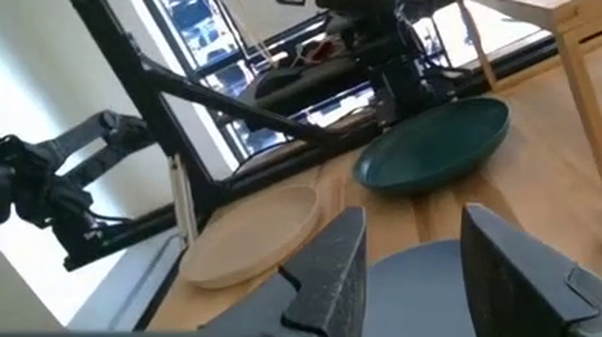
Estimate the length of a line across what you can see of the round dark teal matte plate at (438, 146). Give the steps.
Actual size ~ 18.8 cm
Edges: (361, 182), (509, 114)
Size in pixels = sqrt((509 - 361)**2 + (182 - 114)**2) = 163 px
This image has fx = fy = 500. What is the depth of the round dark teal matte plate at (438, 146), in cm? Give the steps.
Depth = focal length * actual size / size in pixels = 500 * 18.8 / 163 = 57.7 cm
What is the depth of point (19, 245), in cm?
208.5
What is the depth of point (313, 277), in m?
0.071
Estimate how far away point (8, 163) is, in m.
0.776
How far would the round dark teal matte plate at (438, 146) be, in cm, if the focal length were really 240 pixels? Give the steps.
Depth = focal length * actual size / size in pixels = 240 * 18.8 / 163 = 27.7 cm
